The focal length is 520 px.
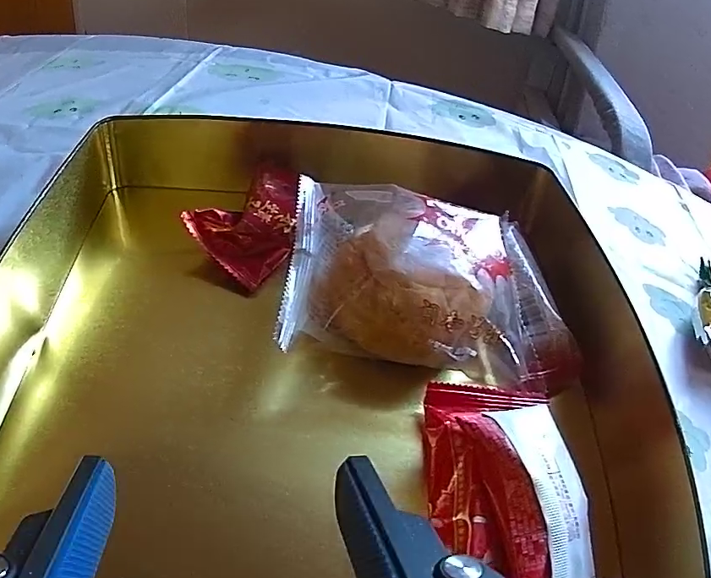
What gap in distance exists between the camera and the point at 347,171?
30.9 cm

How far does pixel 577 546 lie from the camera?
15.8 centimetres

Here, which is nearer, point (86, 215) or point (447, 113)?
point (86, 215)

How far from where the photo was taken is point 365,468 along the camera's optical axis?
108 millimetres

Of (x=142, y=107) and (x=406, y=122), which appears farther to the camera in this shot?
(x=406, y=122)

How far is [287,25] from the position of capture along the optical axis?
53.09 inches

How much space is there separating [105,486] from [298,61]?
1.622ft

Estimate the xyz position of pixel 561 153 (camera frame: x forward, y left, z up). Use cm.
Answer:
(45.9, -20.2, 12.8)

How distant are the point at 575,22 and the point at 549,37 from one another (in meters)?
0.09

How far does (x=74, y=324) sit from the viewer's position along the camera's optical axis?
0.22 m

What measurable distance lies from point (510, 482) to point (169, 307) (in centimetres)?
17.4

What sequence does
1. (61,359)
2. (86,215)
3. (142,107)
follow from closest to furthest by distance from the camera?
(61,359) < (86,215) < (142,107)

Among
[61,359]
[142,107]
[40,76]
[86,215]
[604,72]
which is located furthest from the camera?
[604,72]

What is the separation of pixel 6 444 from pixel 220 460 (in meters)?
0.09

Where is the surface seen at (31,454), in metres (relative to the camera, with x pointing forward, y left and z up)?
(0.172, 0.128, -0.067)

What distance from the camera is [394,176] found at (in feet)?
1.02

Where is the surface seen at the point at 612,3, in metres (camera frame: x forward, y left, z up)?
(0.893, -0.587, 0.597)

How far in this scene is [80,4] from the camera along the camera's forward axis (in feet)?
4.54

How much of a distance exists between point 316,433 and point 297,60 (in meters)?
0.42

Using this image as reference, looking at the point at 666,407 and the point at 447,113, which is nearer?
the point at 666,407

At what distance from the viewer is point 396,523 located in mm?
89

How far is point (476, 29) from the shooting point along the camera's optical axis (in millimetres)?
1244

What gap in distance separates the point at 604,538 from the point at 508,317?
11.0 centimetres
